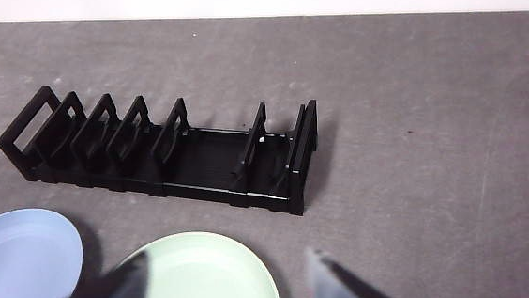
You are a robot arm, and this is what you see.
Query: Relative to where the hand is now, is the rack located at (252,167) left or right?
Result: right
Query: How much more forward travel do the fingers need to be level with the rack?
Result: 15.7 in
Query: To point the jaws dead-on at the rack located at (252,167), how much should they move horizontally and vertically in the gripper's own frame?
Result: 0.9 in to the right, 4.3 in down
